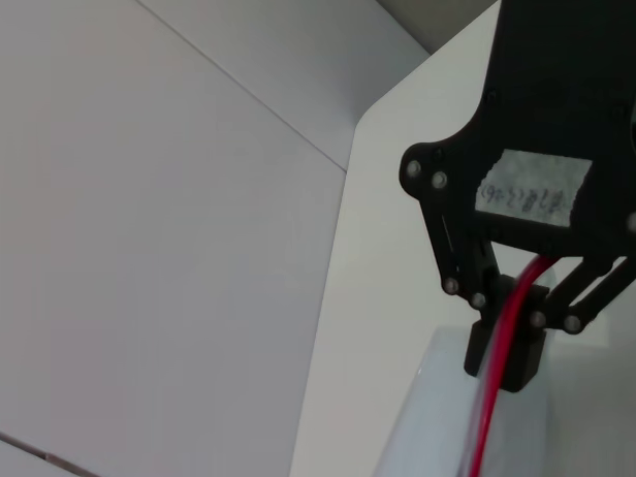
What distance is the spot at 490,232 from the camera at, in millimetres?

Approx. 112 millimetres

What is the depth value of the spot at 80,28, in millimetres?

Approx. 433 millimetres

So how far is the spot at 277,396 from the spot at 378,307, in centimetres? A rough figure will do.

Approx. 10 centimetres

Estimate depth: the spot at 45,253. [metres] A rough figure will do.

Approx. 0.37 metres

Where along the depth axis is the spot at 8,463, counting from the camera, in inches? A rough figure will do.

Approx. 12 inches

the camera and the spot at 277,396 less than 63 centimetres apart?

Yes

